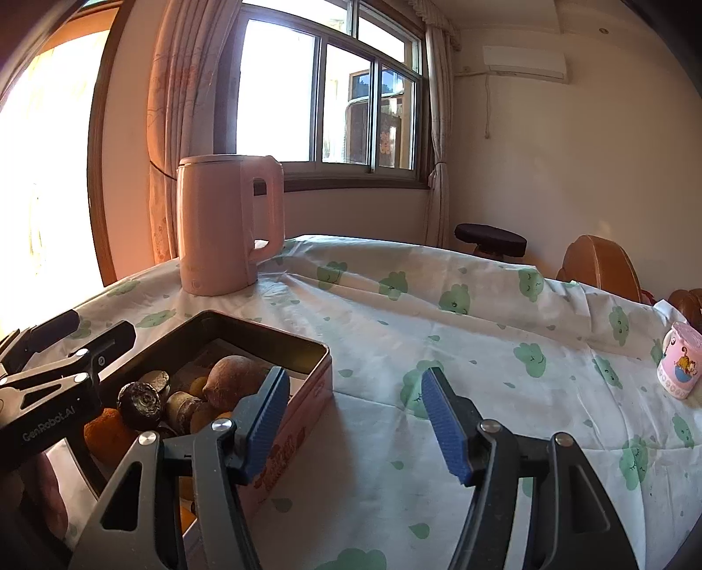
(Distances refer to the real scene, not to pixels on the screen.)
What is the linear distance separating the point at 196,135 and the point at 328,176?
82.2cm

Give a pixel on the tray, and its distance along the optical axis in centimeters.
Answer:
[272, 333], 22.7 centimeters

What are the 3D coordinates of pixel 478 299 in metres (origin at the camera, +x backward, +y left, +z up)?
(-0.348, -0.173, 0.003)

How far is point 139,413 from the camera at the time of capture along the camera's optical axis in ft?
0.417

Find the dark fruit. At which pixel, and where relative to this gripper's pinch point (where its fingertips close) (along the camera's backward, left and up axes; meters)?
[141, 404], offset (-0.004, 0.148, -0.034)

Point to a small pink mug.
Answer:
(680, 360)

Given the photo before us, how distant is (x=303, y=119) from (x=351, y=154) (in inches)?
17.52

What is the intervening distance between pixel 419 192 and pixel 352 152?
2.472 ft

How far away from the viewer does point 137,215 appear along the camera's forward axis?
715 mm

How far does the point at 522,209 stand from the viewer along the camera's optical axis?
1.927 meters

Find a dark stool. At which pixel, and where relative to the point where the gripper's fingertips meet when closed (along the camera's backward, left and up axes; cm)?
(489, 235), offset (-166.3, -101.6, 53.8)

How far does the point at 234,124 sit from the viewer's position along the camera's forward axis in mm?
902

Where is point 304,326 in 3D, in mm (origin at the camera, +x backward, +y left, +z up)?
(-314, 58, -29)

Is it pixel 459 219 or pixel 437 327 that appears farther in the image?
pixel 459 219

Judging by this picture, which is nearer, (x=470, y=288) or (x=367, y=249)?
(x=470, y=288)

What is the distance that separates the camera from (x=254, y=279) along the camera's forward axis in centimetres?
42.5

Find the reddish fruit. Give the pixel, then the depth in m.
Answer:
(235, 377), 0.170 m

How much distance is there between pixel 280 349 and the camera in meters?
0.232

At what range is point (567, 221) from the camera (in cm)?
167.8

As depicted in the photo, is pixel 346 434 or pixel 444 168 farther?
pixel 444 168

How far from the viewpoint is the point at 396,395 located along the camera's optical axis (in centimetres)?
22.1

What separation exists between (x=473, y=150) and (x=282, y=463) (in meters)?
2.643
